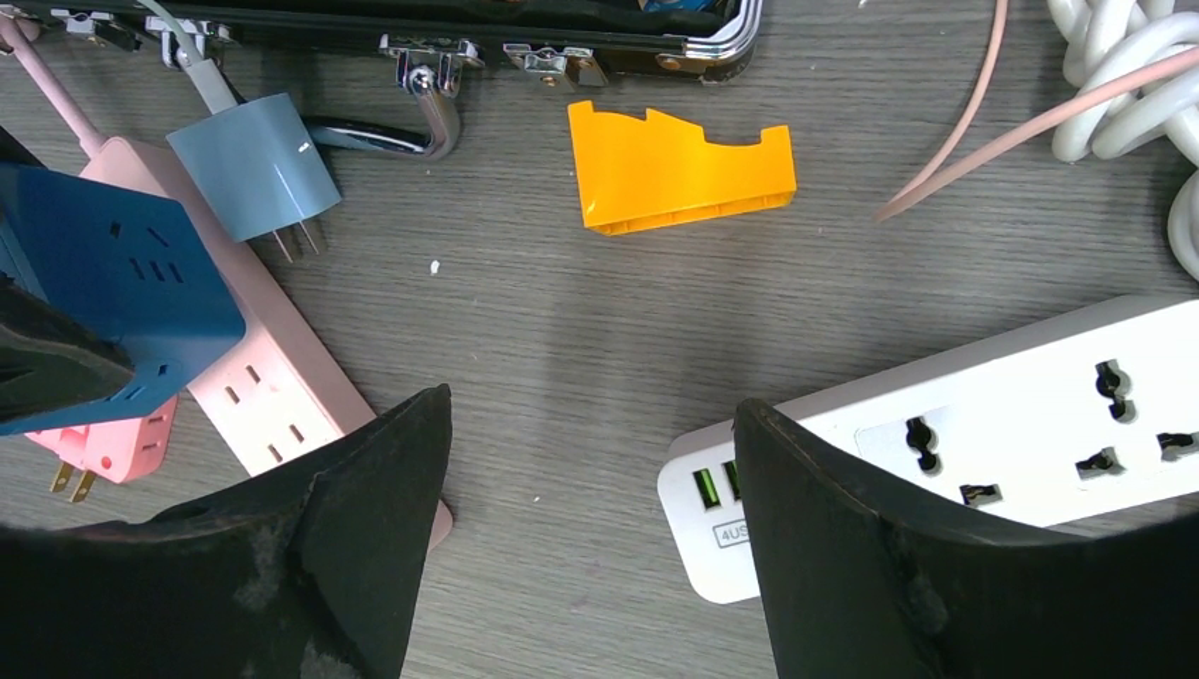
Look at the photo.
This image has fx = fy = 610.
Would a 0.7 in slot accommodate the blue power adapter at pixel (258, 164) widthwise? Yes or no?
no
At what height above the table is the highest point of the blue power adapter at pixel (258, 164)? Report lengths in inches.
around 1.6 in
